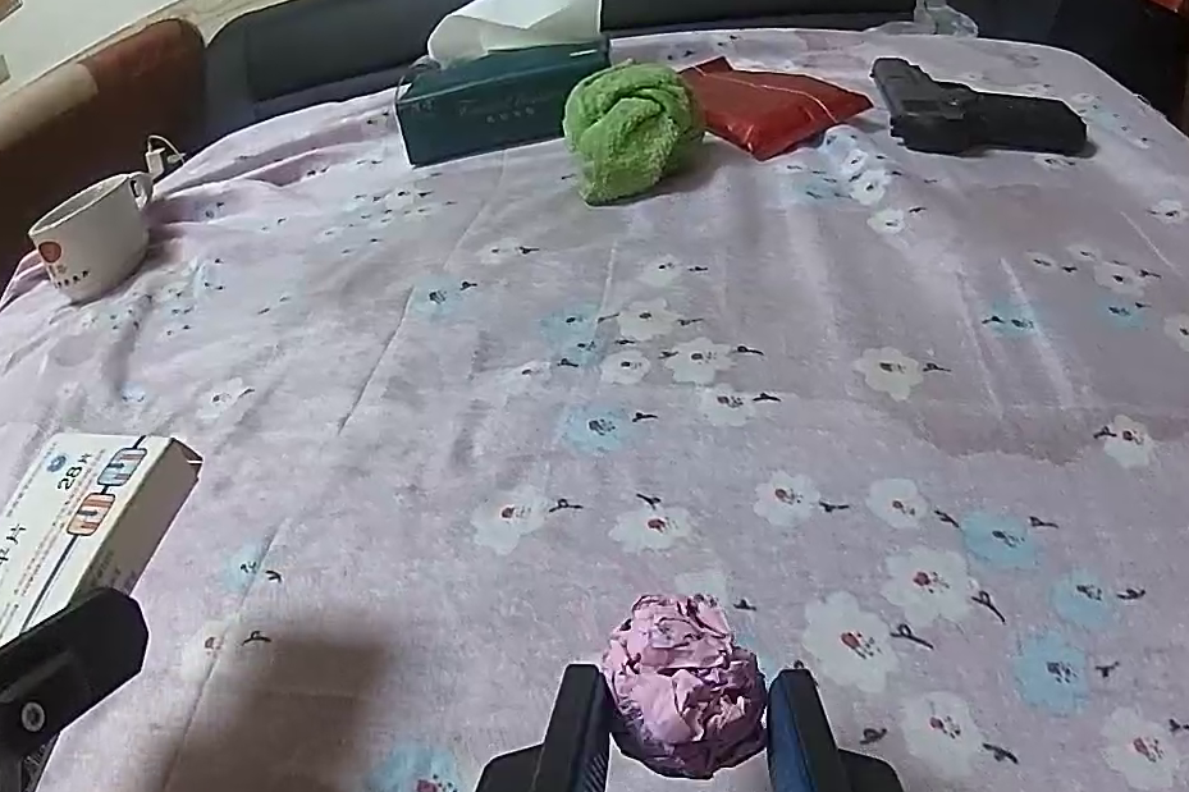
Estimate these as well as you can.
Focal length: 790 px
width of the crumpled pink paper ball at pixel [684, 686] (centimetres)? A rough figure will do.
2 cm or so.
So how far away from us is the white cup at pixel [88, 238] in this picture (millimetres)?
The white cup at pixel [88, 238] sits about 398 mm away.
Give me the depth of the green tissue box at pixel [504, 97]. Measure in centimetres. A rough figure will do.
Depth: 45 cm.
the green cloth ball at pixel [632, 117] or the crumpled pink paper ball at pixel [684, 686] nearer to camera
It looks like the crumpled pink paper ball is nearer.
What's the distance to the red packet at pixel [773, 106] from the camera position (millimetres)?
Around 416 mm.
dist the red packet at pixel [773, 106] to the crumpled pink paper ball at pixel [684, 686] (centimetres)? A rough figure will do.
Looks like 40 cm.
